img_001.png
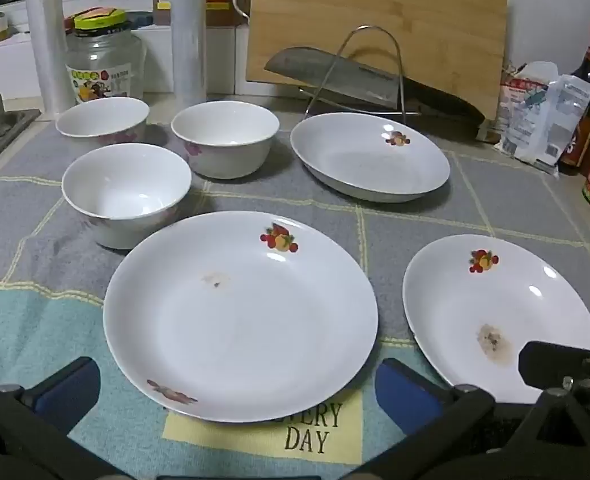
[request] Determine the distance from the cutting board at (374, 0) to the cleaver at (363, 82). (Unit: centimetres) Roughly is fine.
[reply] 12 cm
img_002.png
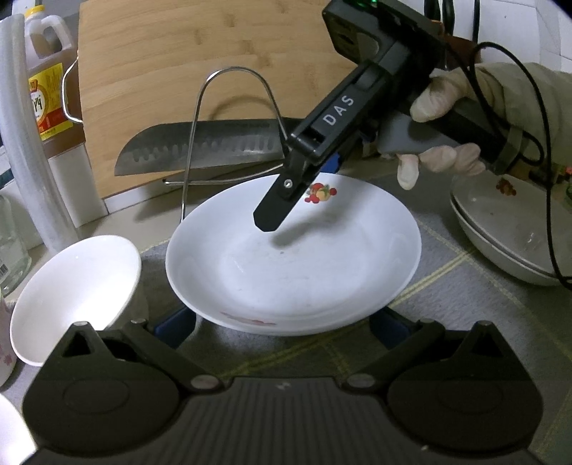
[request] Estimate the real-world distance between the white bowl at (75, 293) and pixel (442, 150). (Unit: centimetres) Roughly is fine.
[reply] 29 cm
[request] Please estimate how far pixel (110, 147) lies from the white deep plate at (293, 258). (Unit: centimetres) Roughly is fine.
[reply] 21 cm
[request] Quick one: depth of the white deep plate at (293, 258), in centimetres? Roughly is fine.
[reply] 19 cm
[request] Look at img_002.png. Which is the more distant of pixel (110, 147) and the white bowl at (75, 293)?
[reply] pixel (110, 147)
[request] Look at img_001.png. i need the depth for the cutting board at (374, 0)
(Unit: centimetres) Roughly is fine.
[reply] 48 cm
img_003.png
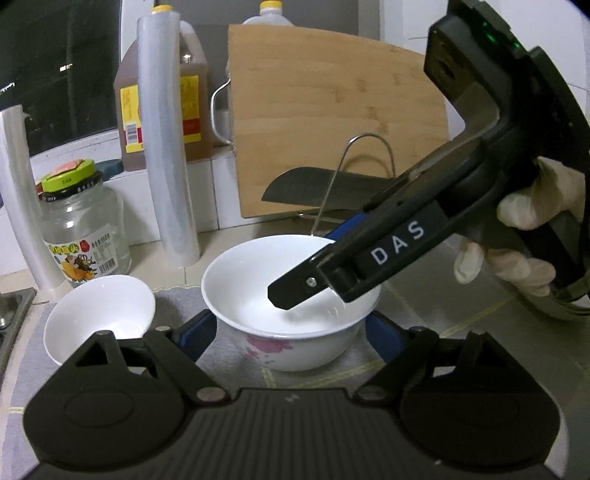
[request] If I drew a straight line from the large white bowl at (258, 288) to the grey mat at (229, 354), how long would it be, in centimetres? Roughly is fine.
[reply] 7 cm
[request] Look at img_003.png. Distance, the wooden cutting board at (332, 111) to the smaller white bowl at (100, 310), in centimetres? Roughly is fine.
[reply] 34 cm
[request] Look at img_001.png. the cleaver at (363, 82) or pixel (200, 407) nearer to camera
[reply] pixel (200, 407)
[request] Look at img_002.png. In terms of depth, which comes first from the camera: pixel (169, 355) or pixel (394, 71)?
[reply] pixel (169, 355)
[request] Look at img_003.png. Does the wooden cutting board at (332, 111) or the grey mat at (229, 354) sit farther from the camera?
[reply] the wooden cutting board
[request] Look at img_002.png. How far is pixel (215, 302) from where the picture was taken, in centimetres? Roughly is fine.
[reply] 15 cm
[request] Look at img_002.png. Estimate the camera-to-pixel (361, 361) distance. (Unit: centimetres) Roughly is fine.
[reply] 14 cm
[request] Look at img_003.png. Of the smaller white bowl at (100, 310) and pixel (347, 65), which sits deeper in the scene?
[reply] pixel (347, 65)
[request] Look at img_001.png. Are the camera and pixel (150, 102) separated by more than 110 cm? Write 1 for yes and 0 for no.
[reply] 0
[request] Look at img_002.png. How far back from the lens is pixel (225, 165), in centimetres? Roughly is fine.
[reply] 27 cm
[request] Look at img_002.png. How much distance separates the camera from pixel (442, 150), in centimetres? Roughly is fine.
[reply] 16 cm
